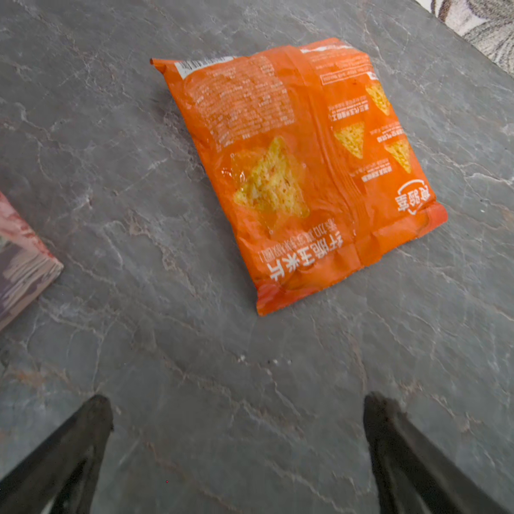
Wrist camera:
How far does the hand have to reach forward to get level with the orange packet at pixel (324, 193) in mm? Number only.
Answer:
92
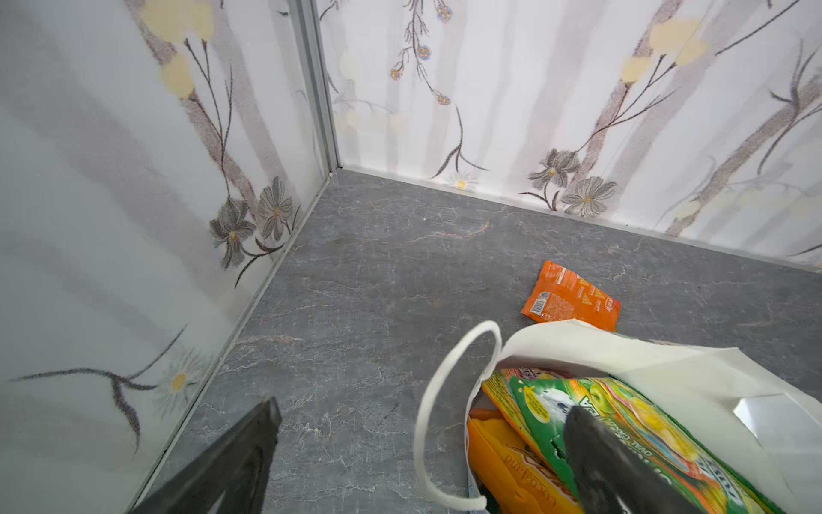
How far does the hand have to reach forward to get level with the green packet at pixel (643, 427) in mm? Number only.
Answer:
80
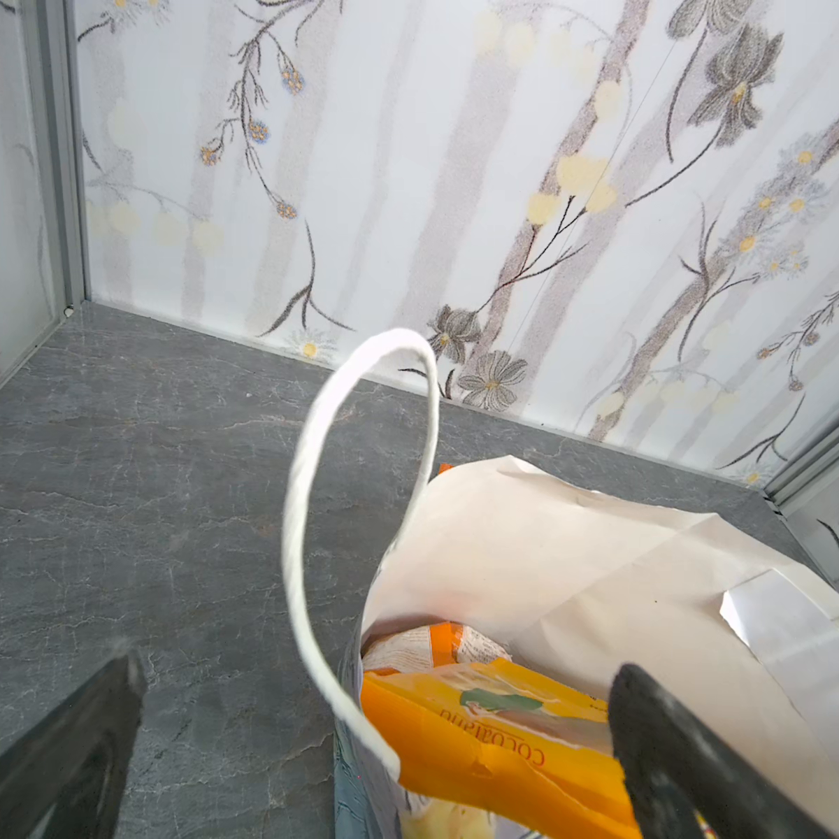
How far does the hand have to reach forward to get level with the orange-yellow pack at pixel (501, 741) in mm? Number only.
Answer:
43
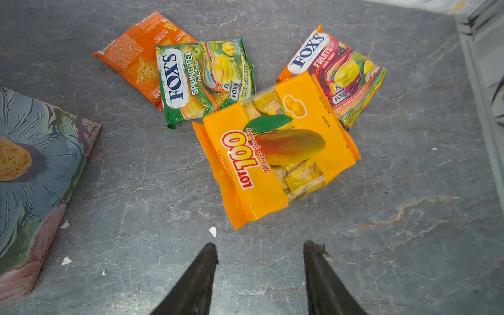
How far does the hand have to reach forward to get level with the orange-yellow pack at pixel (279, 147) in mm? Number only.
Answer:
133
